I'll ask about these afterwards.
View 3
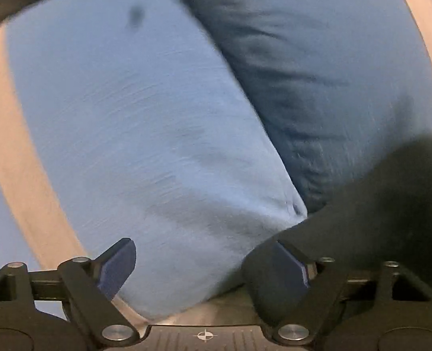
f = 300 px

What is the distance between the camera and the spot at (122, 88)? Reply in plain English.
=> The camera's distance to the spot at (122, 88) comes out to 26.3 cm.
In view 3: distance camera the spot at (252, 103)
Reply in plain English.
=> The camera sees the spot at (252, 103) at a depth of 27.5 cm.
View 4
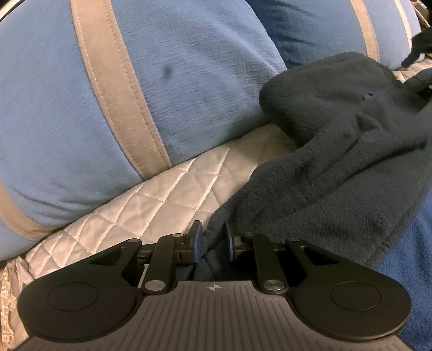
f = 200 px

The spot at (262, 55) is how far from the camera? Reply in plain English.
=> The z-distance from the camera to the spot at (262, 55) is 22.7 cm.
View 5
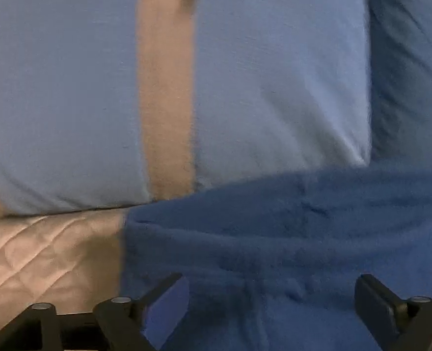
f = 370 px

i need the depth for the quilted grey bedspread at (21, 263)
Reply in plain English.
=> From the lens, the quilted grey bedspread at (21, 263) is about 30.0 cm away.
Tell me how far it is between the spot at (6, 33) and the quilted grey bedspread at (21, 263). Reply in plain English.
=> A string stretched from the spot at (6, 33) to the quilted grey bedspread at (21, 263) would measure 20.1 cm.
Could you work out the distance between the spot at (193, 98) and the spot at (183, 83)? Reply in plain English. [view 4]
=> The actual distance between the spot at (193, 98) and the spot at (183, 83) is close to 2.1 cm.
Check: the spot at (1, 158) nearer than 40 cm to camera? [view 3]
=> yes
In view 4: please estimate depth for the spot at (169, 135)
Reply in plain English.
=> Seen from the camera, the spot at (169, 135) lies at a depth of 22.2 cm.
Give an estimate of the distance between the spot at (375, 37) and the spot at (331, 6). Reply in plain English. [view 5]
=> As the crow flies, the spot at (375, 37) to the spot at (331, 6) is 5.0 cm.
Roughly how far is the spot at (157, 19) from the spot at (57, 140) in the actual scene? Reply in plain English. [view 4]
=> The estimated distance from the spot at (57, 140) to the spot at (157, 19) is 18.7 cm.
